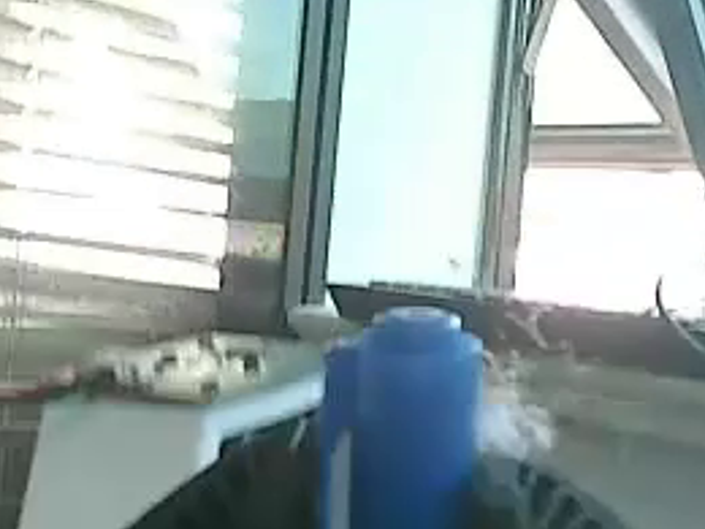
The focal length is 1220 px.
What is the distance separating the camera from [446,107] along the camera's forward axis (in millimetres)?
816

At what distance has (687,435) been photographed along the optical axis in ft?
1.690

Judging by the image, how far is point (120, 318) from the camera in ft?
2.296

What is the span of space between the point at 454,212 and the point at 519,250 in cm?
6.4

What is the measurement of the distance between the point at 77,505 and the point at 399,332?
7.4 cm

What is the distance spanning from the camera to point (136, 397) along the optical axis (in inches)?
6.97

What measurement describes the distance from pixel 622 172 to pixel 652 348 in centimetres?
56.1

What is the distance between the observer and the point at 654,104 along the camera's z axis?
98.8 cm

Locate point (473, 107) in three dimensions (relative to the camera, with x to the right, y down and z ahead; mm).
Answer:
(82, -108, 830)

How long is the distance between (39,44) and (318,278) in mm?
210

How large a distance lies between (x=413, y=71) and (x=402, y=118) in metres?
0.032

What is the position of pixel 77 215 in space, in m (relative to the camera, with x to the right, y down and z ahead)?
(-0.150, -0.027, 0.687)

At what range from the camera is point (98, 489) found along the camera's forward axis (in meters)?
0.175

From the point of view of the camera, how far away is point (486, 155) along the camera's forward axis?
2.742 feet

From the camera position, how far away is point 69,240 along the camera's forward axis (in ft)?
2.242

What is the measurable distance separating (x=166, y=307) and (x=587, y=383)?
0.267 m

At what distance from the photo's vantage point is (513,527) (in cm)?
11.5

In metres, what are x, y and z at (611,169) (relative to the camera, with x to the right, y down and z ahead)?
(0.229, -0.084, 1.065)
